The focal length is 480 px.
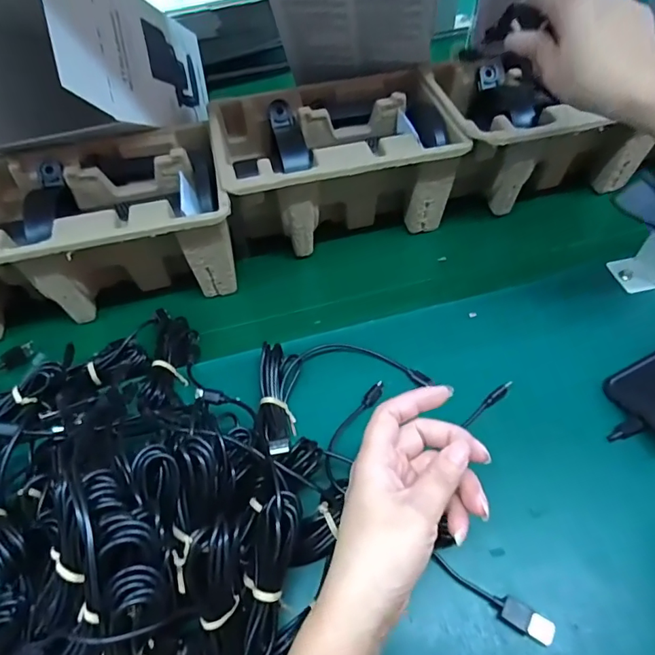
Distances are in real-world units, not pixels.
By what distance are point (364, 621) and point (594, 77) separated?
1.169ft

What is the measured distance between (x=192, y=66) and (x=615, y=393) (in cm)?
55.3

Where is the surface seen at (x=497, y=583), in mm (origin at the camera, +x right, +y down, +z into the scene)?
(110, 165, 313)

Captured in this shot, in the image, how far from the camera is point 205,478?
26.3 centimetres

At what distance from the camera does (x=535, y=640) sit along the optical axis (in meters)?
0.292

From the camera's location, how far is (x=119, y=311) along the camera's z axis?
49.1 centimetres

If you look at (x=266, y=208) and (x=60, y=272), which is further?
(x=266, y=208)

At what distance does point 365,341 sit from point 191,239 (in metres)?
0.173

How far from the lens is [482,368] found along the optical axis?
0.437 m

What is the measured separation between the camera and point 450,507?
11.25 inches

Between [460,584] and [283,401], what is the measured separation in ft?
0.590

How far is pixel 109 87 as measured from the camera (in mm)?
385

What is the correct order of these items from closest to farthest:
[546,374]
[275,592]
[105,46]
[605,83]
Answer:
[275,592]
[605,83]
[105,46]
[546,374]

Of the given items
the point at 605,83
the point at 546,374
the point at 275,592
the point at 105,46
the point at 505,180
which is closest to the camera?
the point at 275,592

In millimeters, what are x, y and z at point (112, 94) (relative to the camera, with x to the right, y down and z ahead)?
(-172, -186, 388)

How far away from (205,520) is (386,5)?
45.0cm

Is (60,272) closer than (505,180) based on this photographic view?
Yes

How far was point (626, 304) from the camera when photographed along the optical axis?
17.73 inches

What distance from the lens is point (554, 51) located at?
34.2 centimetres

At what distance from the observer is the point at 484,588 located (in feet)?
1.013

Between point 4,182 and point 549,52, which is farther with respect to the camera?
point 4,182

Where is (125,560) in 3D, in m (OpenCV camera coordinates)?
(-0.099, 0.114, 0.238)

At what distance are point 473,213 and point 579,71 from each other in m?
0.210
